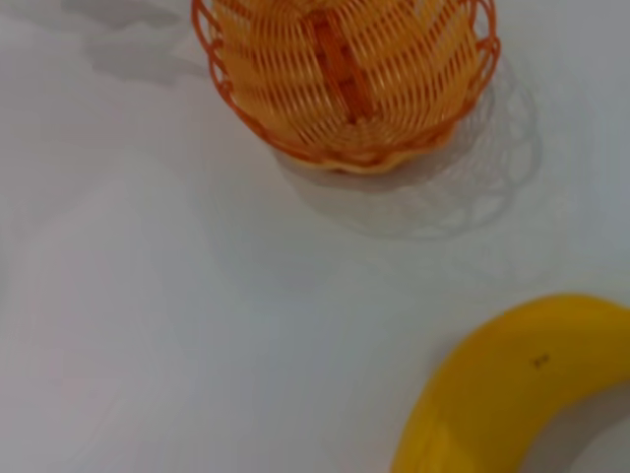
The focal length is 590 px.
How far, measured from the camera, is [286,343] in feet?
0.754

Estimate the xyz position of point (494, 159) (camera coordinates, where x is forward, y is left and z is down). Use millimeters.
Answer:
(262, -76, -34)

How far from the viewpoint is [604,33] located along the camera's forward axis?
0.291 metres

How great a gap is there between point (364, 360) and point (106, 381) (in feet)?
0.325

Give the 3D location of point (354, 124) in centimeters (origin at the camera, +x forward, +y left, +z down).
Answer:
(27.4, -1.5, -5.2)

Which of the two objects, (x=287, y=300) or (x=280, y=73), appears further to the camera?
(x=280, y=73)

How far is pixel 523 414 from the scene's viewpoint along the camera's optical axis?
0.199 metres

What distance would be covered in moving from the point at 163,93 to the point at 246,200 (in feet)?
0.272

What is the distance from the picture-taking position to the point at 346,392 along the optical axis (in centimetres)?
21.8

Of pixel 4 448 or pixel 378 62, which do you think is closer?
pixel 4 448

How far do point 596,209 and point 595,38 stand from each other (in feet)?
0.323

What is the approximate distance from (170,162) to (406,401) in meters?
0.154

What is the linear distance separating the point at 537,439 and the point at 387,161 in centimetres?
11.3

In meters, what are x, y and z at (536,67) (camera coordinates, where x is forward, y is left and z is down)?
(0.285, -0.102, -0.081)

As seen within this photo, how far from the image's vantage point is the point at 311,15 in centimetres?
30.8

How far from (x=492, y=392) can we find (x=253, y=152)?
0.493 feet

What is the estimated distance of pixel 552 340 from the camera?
0.201 metres

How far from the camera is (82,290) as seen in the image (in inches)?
9.91

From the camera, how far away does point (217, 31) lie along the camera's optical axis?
280 mm

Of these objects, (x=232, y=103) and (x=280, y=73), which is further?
(x=280, y=73)

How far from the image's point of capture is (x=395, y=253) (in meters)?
0.244
